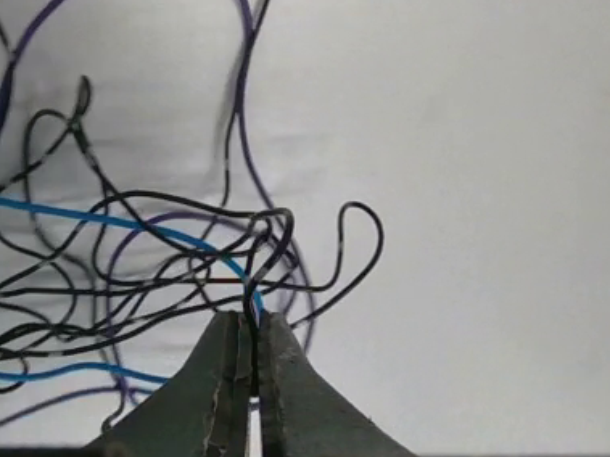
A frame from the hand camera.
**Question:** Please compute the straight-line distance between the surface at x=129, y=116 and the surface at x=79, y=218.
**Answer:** 1.2 inches

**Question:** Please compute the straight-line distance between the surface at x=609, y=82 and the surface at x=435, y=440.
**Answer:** 5.6 inches

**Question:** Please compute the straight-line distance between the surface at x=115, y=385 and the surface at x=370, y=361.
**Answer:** 3.4 inches

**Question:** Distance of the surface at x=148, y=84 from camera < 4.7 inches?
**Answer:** no

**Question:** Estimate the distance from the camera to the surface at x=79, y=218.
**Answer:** 7.2 inches

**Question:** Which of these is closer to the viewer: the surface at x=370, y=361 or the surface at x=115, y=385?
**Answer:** the surface at x=115, y=385

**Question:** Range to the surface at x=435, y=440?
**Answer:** 10.7 inches

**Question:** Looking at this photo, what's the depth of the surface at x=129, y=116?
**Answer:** 7.0 inches

